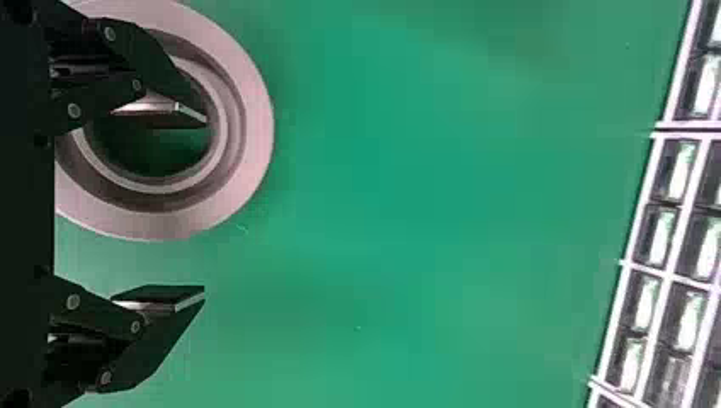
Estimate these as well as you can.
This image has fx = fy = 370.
**What's the distance from my viewpoint to the spot at pixel (403, 174)? Answer in a sentence.**
It's 273 mm away.

**Find the distance between the spot at pixel (376, 349) and the camera. Answer in a sentence.**
It's roughly 289 mm from the lens.

**Could you estimate how far the spot at pixel (427, 192) is from the camera? Tell me briefly.**
288 mm, roughly.

**Depth of the spot at pixel (317, 272) from the viewer? Tell me briefly.**
Looks like 252 mm.

**Work out how far the spot at pixel (400, 167) is from the camera's viewpoint. Tell me briefly.**
Estimated at 271 mm.

**What's the depth of the spot at pixel (475, 17) in this frame? Tell me briefly.**
Approximately 280 mm.

